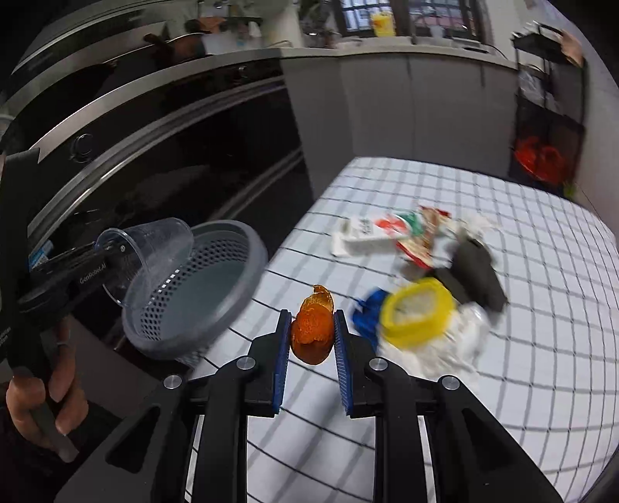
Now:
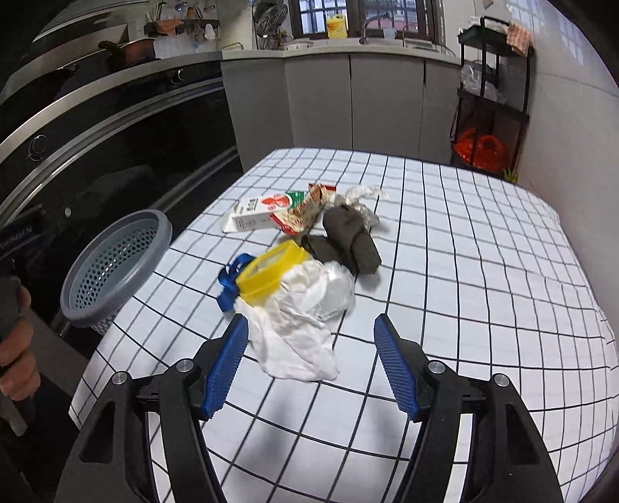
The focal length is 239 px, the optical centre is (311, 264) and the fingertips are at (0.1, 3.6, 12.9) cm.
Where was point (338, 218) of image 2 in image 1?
[473, 256]
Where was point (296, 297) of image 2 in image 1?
[458, 347]
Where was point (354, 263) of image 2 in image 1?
[485, 302]
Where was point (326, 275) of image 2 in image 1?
[477, 321]
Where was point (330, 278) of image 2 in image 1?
[480, 324]
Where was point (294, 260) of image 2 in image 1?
[449, 306]
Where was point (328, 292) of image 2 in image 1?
[479, 338]
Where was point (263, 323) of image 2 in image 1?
[415, 367]
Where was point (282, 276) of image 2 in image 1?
[444, 325]
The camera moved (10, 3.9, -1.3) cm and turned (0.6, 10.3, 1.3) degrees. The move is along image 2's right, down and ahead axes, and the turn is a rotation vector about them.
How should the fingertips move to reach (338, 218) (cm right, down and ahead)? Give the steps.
Same point in image 1: (473, 256)
Lens distortion: too large to triangulate
Depth by eye ≈ 25.1 cm
Right of the camera ≈ 3.0 cm
Down from the camera ≈ -5.0 cm
Offset = (right, down, depth) − fingertips = (3.0, -5.0, 25.1) − (0.1, 3.6, 12.9) = (2.9, -8.6, 12.2) cm
Is that point where the fingertips would close? no
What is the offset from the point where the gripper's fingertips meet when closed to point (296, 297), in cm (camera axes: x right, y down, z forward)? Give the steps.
Same point in image 1: (458, 347)
Lens distortion: too large to triangulate
Depth by eye ≈ 18.6 cm
Right of the camera = (x − centre x) × depth ÷ focal length = (296 − 311) × 18.6 ÷ 239 = -1.2 cm
Down from the camera = (y − centre y) × depth ÷ focal length = (297 − 264) × 18.6 ÷ 239 = 2.6 cm
Offset = (right, down, depth) − fingertips = (-1.2, 2.6, 18.6) − (0.1, 3.6, 12.9) = (-1.3, -1.0, 5.7) cm
Is that point where the fingertips would close? no
